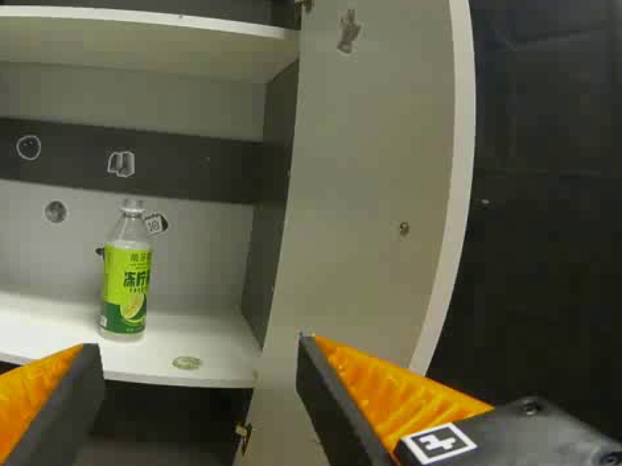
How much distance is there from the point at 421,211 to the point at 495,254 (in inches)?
35.84

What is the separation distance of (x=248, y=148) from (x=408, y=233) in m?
0.541

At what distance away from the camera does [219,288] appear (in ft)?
2.514

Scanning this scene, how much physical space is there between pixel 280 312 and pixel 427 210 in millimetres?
267

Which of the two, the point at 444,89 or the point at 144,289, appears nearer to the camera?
the point at 444,89

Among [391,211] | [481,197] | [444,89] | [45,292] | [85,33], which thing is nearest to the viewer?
[444,89]

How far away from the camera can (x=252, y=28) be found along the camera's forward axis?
16.31 inches

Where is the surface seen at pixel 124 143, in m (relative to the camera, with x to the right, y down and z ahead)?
(-0.312, -0.168, 0.646)

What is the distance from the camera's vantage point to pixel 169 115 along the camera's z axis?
0.665 m

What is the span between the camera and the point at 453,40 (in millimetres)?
194

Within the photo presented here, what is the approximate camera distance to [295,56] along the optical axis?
0.498m

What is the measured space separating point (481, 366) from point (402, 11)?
3.423 feet

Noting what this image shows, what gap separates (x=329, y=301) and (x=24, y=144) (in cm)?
59.3

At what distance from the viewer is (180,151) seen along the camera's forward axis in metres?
0.686

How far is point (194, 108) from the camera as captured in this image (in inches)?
26.71

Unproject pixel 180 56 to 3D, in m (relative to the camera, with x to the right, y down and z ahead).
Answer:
(-0.174, -0.277, 0.516)

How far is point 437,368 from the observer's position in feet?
3.756

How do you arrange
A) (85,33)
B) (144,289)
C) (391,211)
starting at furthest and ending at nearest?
(144,289)
(85,33)
(391,211)

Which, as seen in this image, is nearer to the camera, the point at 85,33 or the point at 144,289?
the point at 85,33

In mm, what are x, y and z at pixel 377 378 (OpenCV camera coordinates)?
(23, 51, 126)

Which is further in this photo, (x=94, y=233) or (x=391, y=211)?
(x=94, y=233)

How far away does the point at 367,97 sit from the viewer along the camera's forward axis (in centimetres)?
29.2

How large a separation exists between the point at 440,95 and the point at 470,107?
0.064ft
